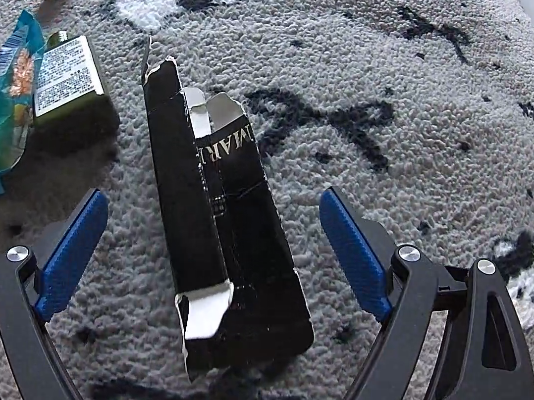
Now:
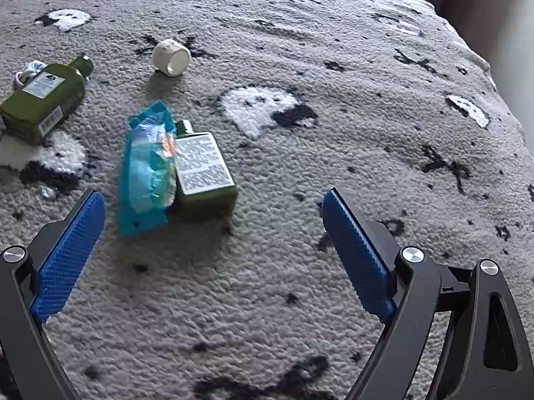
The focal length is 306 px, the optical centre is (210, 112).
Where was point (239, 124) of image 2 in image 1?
[135, 21]
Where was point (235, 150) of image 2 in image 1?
[127, 51]
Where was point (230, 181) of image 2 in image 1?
[94, 85]
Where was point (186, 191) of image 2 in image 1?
[38, 113]
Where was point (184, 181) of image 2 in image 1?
[38, 100]
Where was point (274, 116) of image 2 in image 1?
[181, 2]
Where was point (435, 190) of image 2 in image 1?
[429, 60]
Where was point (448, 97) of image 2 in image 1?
out of view
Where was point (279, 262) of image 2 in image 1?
hidden
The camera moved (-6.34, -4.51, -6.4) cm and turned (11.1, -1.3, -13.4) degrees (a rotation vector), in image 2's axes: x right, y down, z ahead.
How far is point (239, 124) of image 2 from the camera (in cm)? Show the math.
Match in image 1: (135, 21)
Lens distortion: small
Without the rotation = (135, 21) rotated by (-11.1, 1.3, 13.4) degrees = (161, 69)
Shift in x = 161 - 239 = -78 px
Pixels from centre = 161 - 210 = -49 px
Depth = (focal length * move right - pixels from centre * move ahead) / shift = (306 * (-6.34) - (-49) * (-6.4)) / (-78) = (-1940.04 - 313.6) / (-78) = -2253.64 / (-78) = 28.9 cm
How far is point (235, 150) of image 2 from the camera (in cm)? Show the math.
Match in image 1: (127, 51)
Lens distortion: small
Without the rotation = (127, 51) rotated by (-11.1, 1.3, 13.4) degrees = (145, 95)
Shift in x = 145 - 235 = -90 px
Pixels from centre = 145 - 210 = -65 px
Depth = (focal length * move right - pixels from centre * move ahead) / shift = (306 * (-6.34) - (-65) * (-6.4)) / (-90) = (-1940.04 - 416) / (-90) = -2356.04 / (-90) = 26.2 cm
